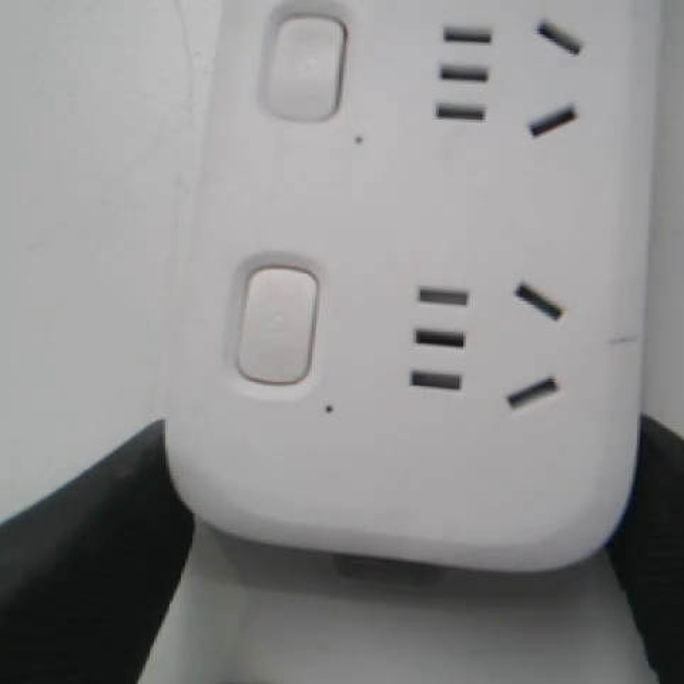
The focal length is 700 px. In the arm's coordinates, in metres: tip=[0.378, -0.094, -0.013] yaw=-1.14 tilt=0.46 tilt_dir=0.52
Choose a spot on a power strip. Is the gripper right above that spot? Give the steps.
Power strip: pixel (412, 470)
Going straight down, the gripper lands at: (404, 497)
Offset right in the picture ≈ 0.002 m
Offset up in the picture ≈ 0.008 m
Picture right, in the arm's axes = (cos(yaw), sin(yaw)) = (cos(-1.14), sin(-1.14)) = (0.418, -0.909)
Picture up, in the arm's axes = (-sin(yaw), cos(yaw)) = (0.909, 0.418)
Move = offset right × picture right + offset up × picture up = 0.002 × (0.418, -0.909) + 0.008 × (0.909, 0.418) = (0.008, 0.002) m
New position = tip + move = (0.378, -0.094) + (0.008, 0.002) = (0.386, -0.092) m
Distance to move = √(0.008² + 0.002²) = 0.008 m
Lined up (within 0.02 m)? 0.008 < 0.02, so yes
